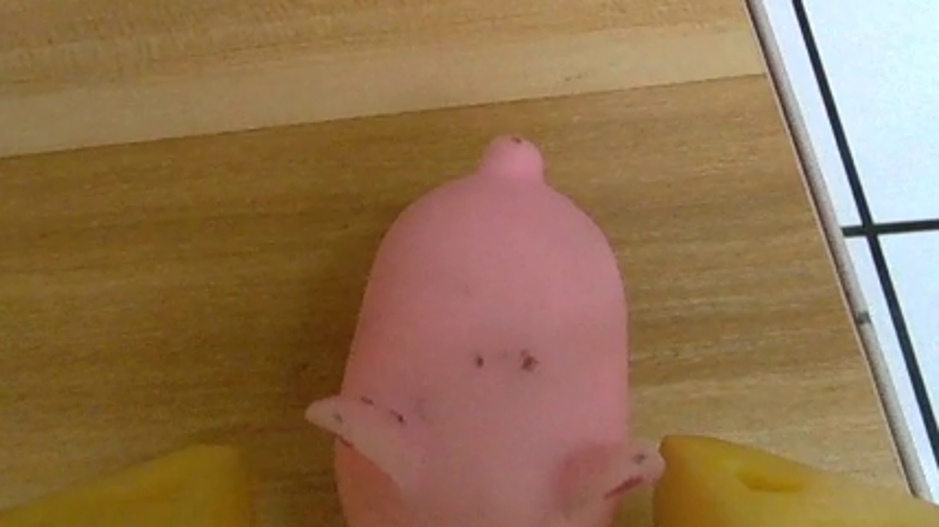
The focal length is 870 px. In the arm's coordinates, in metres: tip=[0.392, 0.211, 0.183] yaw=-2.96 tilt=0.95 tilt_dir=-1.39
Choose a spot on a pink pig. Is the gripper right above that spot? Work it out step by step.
Pink pig: at (489, 381)
Going straight down, the gripper lands at: (452, 487)
Error right in the picture ≈ 0.003 m
Error up in the picture ≈ 0.007 m
Picture right, in the arm's axes = (cos(yaw), sin(yaw)) = (cos(-2.96), sin(-2.96)) = (-0.984, -0.181)
Picture up, in the arm's axes = (-sin(yaw), cos(yaw)) = (0.181, -0.984)
Move = error right × picture right + error up × picture up = 0.003 × (-0.984, -0.181) + 0.007 × (0.181, -0.984) = (-0.002, -0.007) m
Goal = tip + move = (0.392, 0.211) + (-0.002, -0.007) = (0.390, 0.204) m
Length of the move = √((-0.002)² + (-0.007)²) = 0.007 m
Lined up (within 0.02 m)? 0.007 < 0.02, so yes
